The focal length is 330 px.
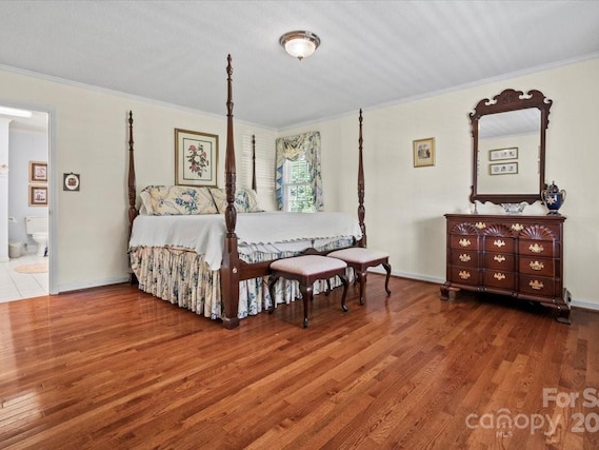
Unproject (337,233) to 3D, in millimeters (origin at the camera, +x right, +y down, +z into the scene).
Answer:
(434, 95, 3671)

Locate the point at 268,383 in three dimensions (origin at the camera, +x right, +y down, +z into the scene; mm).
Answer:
(-166, 878, 1826)

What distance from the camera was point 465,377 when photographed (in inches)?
71.4

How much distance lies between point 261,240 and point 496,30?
2.60 meters

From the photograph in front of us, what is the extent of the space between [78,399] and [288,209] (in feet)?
14.7

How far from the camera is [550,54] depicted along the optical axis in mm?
2930

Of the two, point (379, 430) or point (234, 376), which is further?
point (234, 376)

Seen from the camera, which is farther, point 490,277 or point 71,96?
point 71,96

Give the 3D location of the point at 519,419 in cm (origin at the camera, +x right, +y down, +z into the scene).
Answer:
(101, 89, 145)

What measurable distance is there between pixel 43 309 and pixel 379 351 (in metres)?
3.16

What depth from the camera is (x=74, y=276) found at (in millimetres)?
3918

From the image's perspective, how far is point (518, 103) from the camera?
3341 millimetres

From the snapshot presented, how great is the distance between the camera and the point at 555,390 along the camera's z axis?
5.46 feet

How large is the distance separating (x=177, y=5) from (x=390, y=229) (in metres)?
3.41

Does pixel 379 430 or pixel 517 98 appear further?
pixel 517 98

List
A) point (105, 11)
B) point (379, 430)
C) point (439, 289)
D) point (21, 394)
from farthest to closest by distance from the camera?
1. point (439, 289)
2. point (105, 11)
3. point (21, 394)
4. point (379, 430)

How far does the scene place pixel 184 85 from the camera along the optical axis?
388cm

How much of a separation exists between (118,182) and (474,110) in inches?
173

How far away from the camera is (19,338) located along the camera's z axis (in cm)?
251

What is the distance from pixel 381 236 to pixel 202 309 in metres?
2.64

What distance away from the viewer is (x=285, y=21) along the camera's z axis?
249cm

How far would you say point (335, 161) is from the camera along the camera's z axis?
5.15 meters

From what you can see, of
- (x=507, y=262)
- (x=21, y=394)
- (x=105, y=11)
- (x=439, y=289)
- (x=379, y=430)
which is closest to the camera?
(x=379, y=430)
